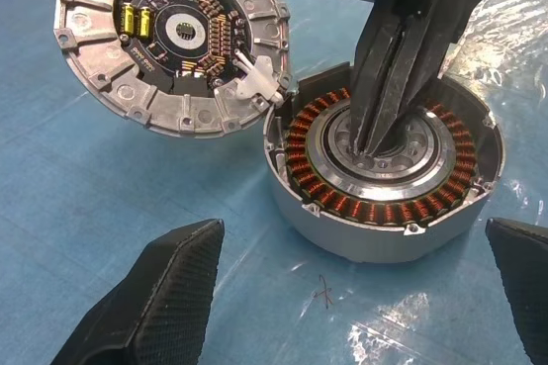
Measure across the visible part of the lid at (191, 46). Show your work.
True span ≈ 8.8 cm
Edges: (60, 46), (288, 46)
Apparent span = 288 - 60 = 228 px
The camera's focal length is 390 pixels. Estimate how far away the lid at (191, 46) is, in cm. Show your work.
Distance from the camera = focal length × true span / apparent span = 390 × 8.8 / 228 = 15.1 cm
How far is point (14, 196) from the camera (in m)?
0.182
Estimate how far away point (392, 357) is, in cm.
13.1
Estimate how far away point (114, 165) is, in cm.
19.0
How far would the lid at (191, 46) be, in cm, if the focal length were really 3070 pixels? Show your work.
Distance from the camera = focal length × true span / apparent span = 3070 × 8.8 / 228 = 118.5 cm
